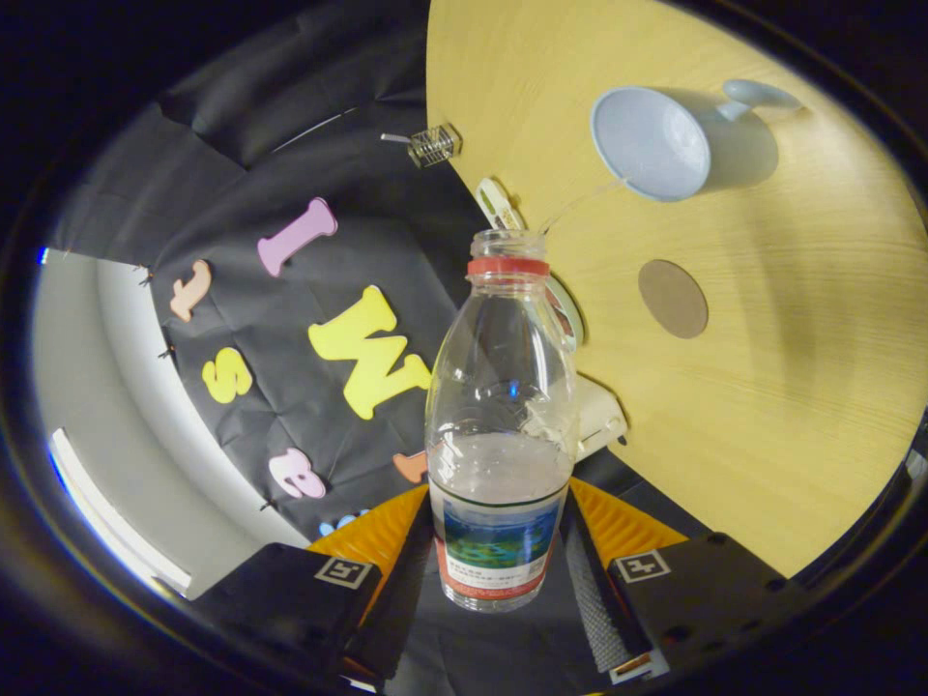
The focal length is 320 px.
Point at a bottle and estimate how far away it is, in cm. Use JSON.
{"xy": [503, 414], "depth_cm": 9.8}
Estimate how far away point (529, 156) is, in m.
0.374
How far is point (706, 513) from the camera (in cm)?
45.3
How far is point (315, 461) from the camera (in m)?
0.925
